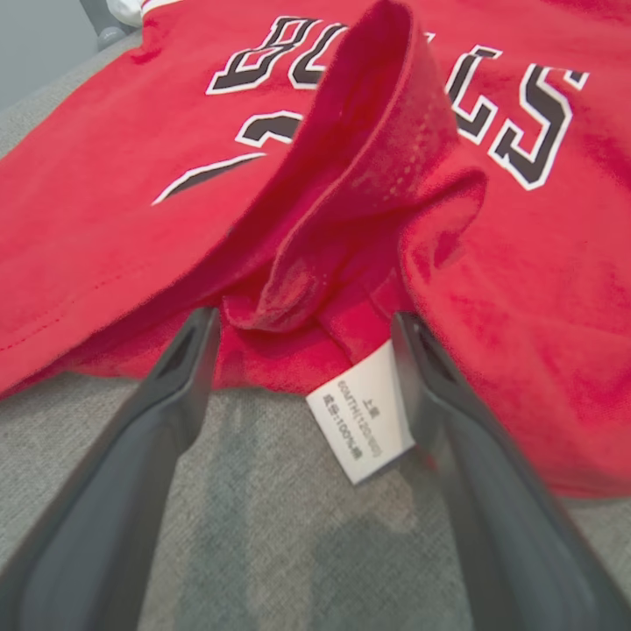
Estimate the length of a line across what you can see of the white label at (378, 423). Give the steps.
Physical size ≈ 2.3 cm
Edge pixels: (346, 371), (398, 455)
Size in pixels = √((398 - 346)² + (455 - 371)²) = 99 px
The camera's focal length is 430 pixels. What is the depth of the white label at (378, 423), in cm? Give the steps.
Depth = focal length · physical size / size in pixels = 430 · 2.3 / 99 = 10.0 cm
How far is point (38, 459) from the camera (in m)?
0.12
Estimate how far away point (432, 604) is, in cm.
9.8
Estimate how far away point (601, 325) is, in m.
0.12
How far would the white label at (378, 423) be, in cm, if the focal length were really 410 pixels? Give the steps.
Depth = focal length · physical size / size in pixels = 410 · 2.3 / 99 = 9.5 cm
